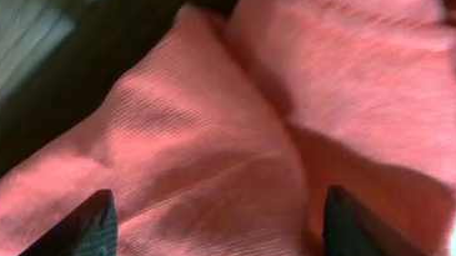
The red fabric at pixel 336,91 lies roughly 4.1 cm from the fingertips.
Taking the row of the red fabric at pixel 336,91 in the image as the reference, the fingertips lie below it.
